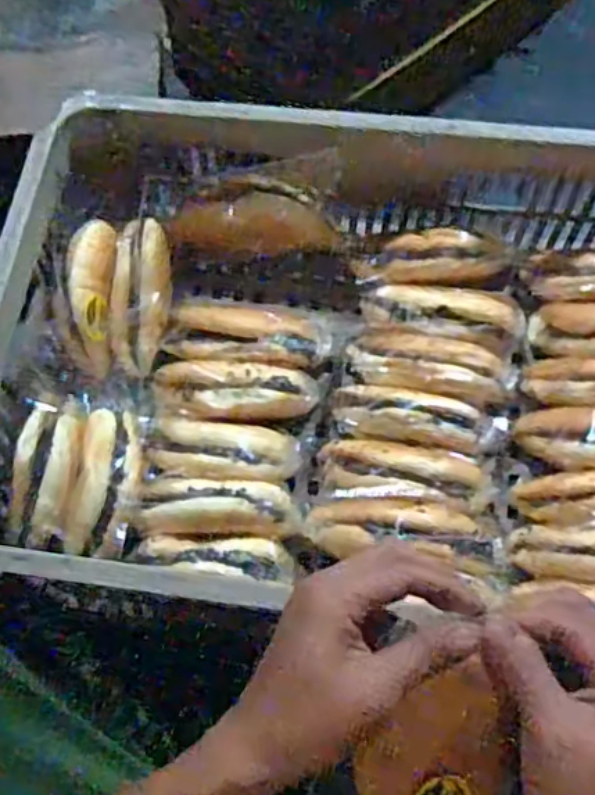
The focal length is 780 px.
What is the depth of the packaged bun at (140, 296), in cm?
68.9
